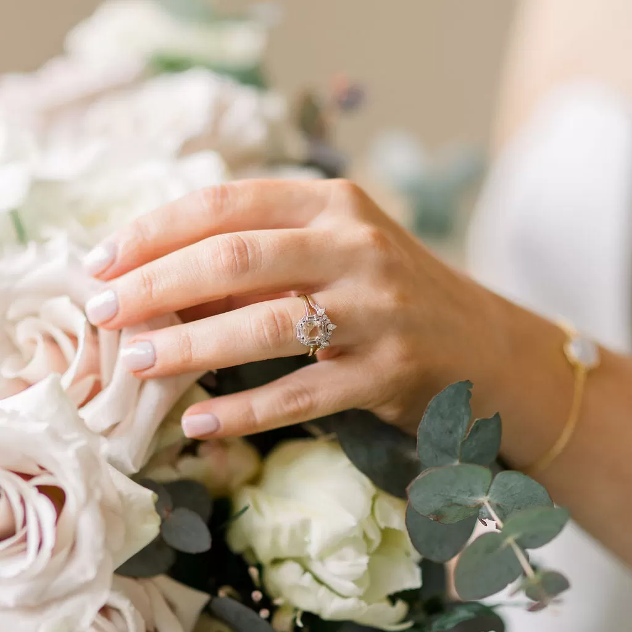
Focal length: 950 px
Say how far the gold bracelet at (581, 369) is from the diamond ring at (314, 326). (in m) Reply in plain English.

0.148 m

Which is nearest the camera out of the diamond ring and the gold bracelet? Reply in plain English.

The diamond ring is closer to the camera.

